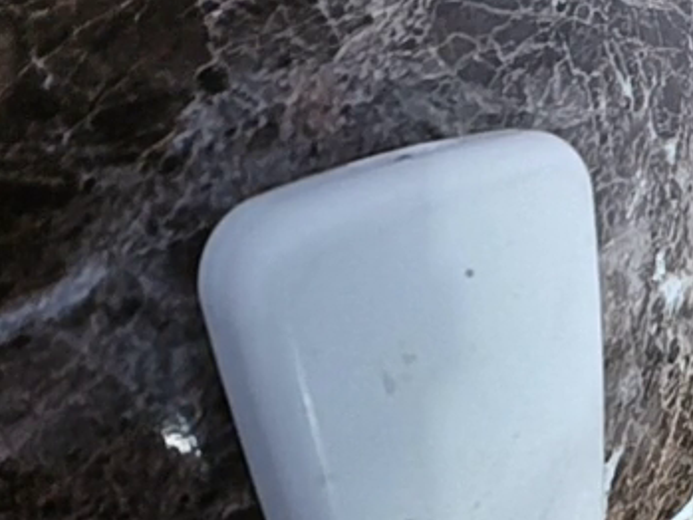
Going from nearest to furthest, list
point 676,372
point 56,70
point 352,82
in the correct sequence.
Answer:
point 56,70 < point 352,82 < point 676,372

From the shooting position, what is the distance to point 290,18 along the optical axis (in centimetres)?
7.9

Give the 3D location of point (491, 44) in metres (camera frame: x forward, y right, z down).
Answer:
(0.098, 0.022, -0.033)

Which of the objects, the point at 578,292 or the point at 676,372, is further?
the point at 676,372

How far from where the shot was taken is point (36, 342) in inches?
2.65

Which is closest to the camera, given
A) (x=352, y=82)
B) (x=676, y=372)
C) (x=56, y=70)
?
(x=56, y=70)

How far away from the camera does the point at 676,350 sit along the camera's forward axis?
0.143 meters

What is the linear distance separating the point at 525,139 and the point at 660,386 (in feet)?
0.288

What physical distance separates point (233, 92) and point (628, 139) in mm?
80

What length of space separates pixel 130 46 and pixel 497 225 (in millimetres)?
46

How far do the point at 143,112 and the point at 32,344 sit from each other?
28 millimetres

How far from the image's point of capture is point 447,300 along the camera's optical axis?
0.244 ft

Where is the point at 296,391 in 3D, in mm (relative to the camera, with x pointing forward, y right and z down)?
(66, -5, 13)

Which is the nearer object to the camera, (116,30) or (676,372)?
(116,30)

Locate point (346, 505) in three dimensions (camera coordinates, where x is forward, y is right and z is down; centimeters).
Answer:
(7.1, 0.0, 2.6)

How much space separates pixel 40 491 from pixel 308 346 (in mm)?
36

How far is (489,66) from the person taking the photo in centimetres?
9.9

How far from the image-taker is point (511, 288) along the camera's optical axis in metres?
0.080

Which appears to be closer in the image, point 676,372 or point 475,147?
point 475,147

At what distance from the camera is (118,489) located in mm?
74

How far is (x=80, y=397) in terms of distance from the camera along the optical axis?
0.071 metres

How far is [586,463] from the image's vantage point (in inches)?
3.76
